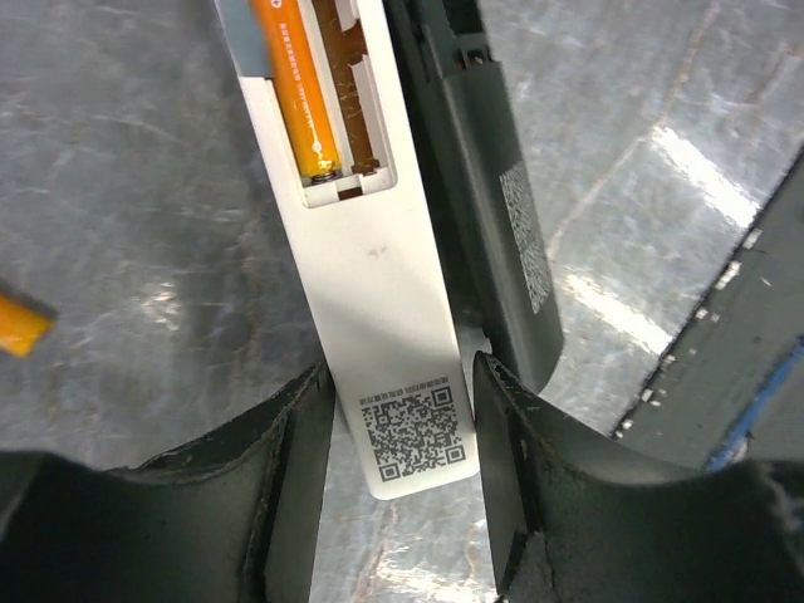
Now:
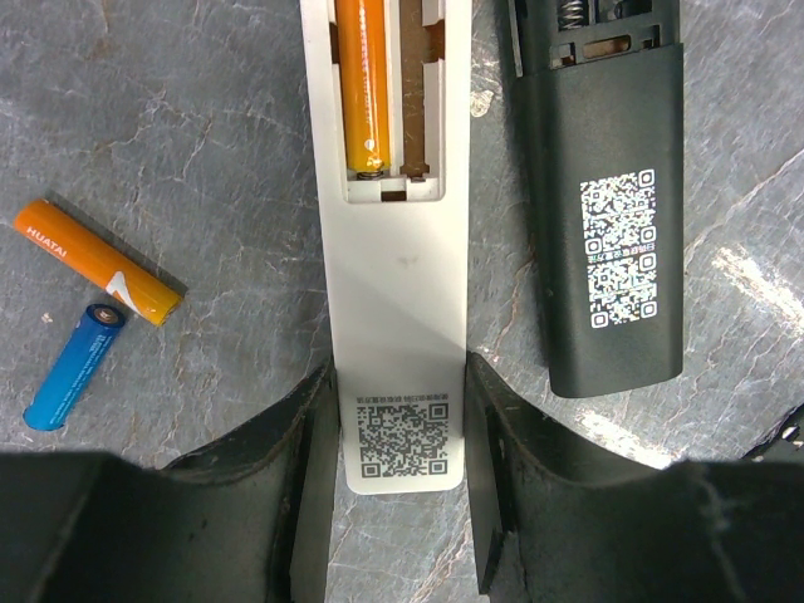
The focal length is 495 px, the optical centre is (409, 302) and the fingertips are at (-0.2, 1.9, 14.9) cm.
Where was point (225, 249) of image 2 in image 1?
[103, 265]
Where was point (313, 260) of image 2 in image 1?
[205, 272]
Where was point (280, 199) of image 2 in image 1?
[165, 209]
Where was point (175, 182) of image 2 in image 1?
[39, 194]
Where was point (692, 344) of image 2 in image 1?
[566, 326]
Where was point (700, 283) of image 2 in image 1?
[567, 270]
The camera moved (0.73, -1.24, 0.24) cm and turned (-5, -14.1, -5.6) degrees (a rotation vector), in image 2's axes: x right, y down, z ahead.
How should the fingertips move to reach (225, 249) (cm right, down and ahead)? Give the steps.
Same point in image 1: (103, 265)
Lens distortion: small
With the camera's turn undone = (103, 265) rotated by (5, 14.1, 5.6) degrees = (255, 206)
Parallax in y = 206 - 249 = -43 px
Pixels from centre = 206 - 302 = -96 px
Depth = (focal length * move down - pixels from centre * move ahead) / parallax = (495 * (-1.24) - (-96) * 0.24) / (-43) = (-613.8 - (-23.04)) / (-43) = -590.76 / (-43) = 13.7 cm
Right of the camera = (x - centre x) * depth / focal length = (225 - 409) * 13.7 / 495 = -5.1 cm
Down from the camera = (y - centre y) * depth / focal length = (249 - 302) * 13.7 / 495 = -1.5 cm
From the fingertips = (right, down, depth) - fingertips = (-5.1, -1.5, 13.7) - (-0.2, 1.9, 14.9) = (-4.9, -3.4, -1.2) cm
Between the fingers? no
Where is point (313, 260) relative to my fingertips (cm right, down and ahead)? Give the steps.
Same point in image 1: (205, 272)
Lens distortion: small
With the camera's turn undone = (205, 272) rotated by (5, 14.1, 5.6) degrees = (341, 219)
Parallax in y = 219 - 260 = -41 px
Pixels from centre = 219 - 302 = -83 px
Depth = (focal length * move down - pixels from centre * move ahead) / parallax = (495 * (-1.24) - (-83) * 0.24) / (-41) = (-613.8 - (-19.92)) / (-41) = -593.88 / (-41) = 14.5 cm
Right of the camera = (x - centre x) * depth / focal length = (313 - 409) * 14.5 / 495 = -2.8 cm
Down from the camera = (y - centre y) * depth / focal length = (260 - 302) * 14.5 / 495 = -1.2 cm
From the fingertips = (right, down, depth) - fingertips = (-2.8, -1.2, 14.5) - (-0.2, 1.9, 14.9) = (-2.6, -3.1, -0.4) cm
Between the fingers? no
